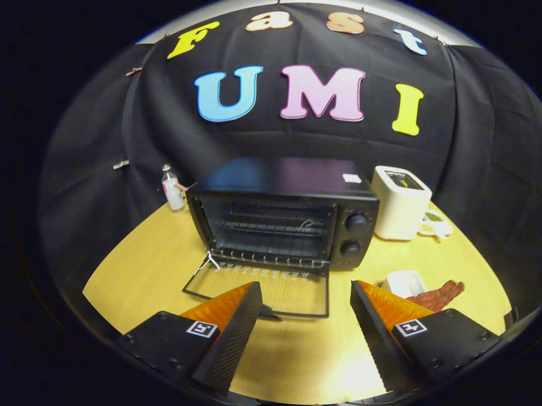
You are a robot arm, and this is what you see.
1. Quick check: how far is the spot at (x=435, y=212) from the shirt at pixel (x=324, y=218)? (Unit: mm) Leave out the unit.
not in frame
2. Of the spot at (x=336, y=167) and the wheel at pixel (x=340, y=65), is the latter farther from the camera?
not found
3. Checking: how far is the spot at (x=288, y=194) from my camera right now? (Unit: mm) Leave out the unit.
264
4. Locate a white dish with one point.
(x=405, y=281)
